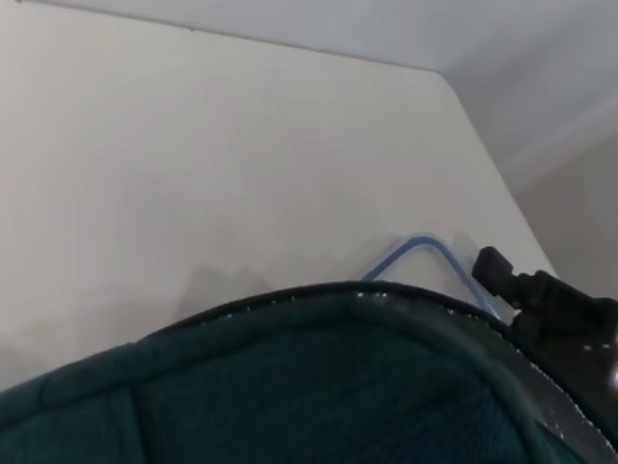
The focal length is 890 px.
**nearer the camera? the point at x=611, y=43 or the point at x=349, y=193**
The point at x=349, y=193.

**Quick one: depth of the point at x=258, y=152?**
567 mm.

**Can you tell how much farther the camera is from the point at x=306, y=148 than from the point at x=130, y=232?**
162 mm.

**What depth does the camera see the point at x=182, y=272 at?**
464 mm.

